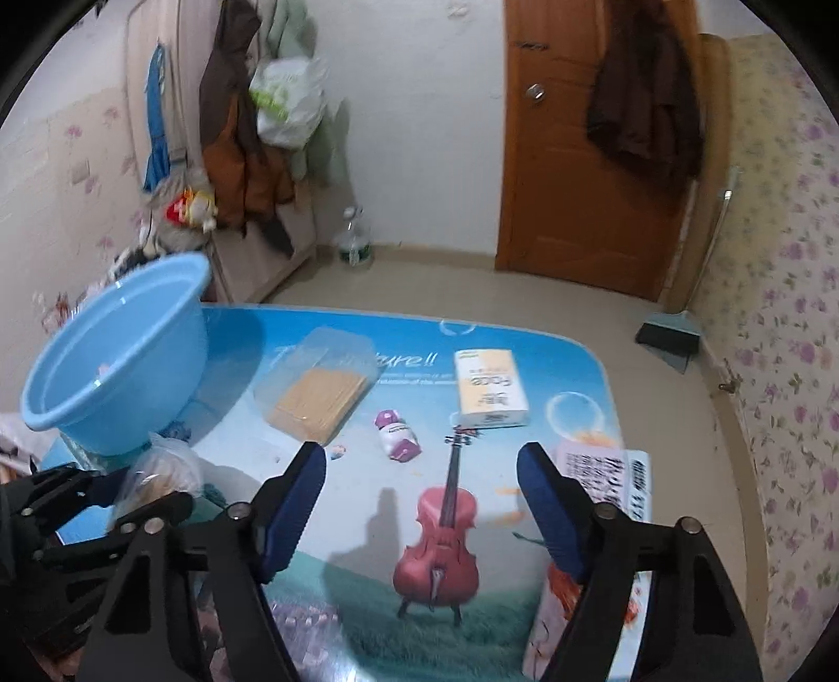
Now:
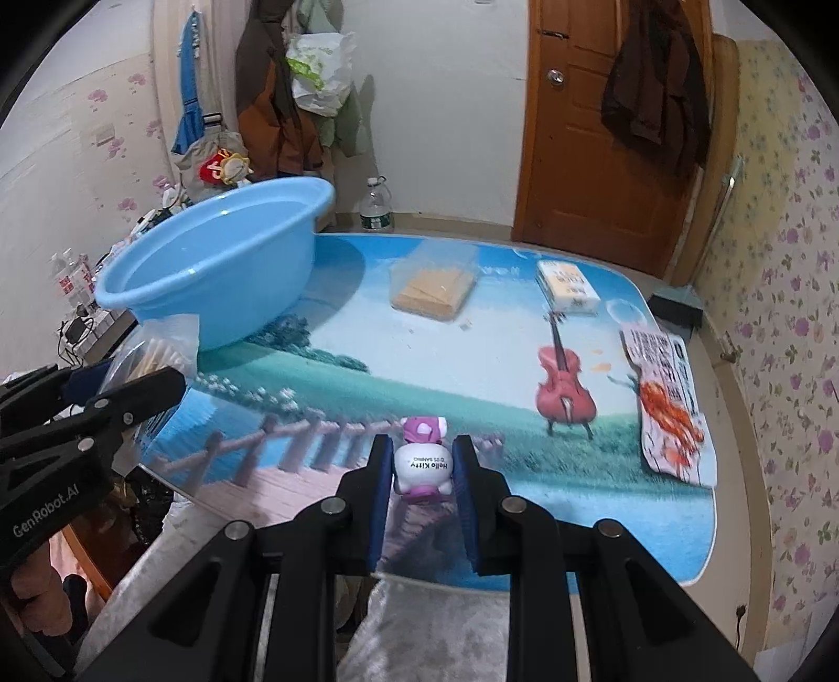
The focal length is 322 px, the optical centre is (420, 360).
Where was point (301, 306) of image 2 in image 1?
[190, 411]
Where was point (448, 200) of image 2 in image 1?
[428, 230]
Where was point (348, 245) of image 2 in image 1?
[256, 323]
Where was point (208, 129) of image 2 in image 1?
[174, 168]
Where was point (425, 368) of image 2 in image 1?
hidden
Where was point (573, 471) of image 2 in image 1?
[419, 661]
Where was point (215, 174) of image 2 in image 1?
[181, 215]
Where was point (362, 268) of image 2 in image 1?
[258, 360]
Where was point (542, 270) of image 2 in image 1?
[457, 366]
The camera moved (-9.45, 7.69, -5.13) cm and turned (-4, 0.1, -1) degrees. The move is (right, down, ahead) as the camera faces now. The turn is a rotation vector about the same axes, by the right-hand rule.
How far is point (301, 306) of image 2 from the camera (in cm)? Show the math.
Match in image 1: (190, 411)
Lens distortion: too large to triangulate
Depth ≈ 28.6 cm
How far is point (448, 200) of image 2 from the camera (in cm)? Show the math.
Match in image 1: (428, 230)
Lens distortion: too large to triangulate
Depth ≈ 151.0 cm
